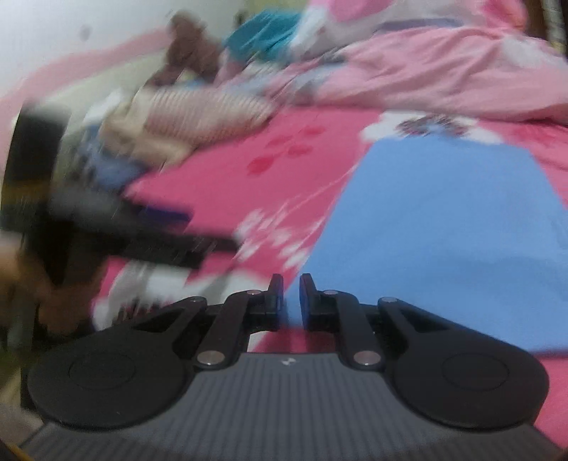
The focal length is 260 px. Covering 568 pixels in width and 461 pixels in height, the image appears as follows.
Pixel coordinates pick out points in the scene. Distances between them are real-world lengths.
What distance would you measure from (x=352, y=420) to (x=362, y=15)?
0.852 m

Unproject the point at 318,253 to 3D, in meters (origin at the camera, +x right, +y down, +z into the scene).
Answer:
(0.024, 0.028, 0.207)

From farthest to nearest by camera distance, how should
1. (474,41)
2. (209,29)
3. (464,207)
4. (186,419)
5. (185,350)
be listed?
1. (209,29)
2. (474,41)
3. (464,207)
4. (185,350)
5. (186,419)

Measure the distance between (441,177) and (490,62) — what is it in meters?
0.413

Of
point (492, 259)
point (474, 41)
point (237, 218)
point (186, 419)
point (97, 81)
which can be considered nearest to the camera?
point (186, 419)

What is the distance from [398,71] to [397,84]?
71 mm

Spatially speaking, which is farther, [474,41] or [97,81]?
[97,81]

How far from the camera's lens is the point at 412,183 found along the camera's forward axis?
0.805ft

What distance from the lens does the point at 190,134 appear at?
56.8 centimetres

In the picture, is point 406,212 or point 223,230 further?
point 223,230

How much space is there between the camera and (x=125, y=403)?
0.115 ft

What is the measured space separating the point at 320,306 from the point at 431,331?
0.138 feet

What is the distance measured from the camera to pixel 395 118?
0.463 metres

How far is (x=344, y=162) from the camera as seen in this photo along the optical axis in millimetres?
355

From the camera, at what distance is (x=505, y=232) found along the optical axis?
154 millimetres

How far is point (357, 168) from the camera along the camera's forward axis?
0.301 metres

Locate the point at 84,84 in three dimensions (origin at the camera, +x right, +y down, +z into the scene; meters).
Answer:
(-0.953, -0.620, 0.845)

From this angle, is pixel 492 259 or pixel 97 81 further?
pixel 97 81

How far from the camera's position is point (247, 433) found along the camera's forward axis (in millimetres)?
34

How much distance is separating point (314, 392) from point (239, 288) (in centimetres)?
16.2

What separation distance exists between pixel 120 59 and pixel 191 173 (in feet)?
3.727

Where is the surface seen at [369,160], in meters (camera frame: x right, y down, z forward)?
(0.100, -0.069, 0.308)

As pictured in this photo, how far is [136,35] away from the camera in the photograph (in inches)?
41.11
